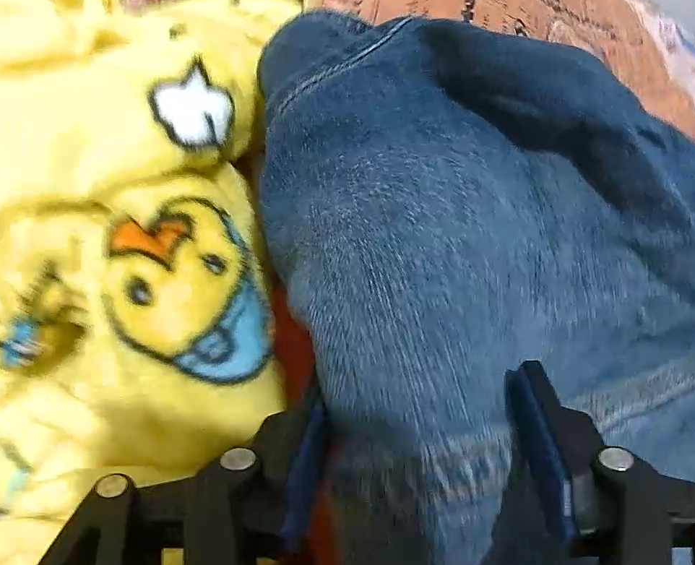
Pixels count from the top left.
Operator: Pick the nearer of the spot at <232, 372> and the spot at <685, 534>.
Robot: the spot at <685, 534>
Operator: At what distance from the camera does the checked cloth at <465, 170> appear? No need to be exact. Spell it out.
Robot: not found
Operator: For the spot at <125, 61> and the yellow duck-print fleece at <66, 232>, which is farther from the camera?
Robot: the spot at <125, 61>
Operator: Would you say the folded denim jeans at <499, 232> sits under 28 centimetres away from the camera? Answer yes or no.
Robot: yes
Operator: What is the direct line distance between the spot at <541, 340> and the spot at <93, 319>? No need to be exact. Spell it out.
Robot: fourteen centimetres
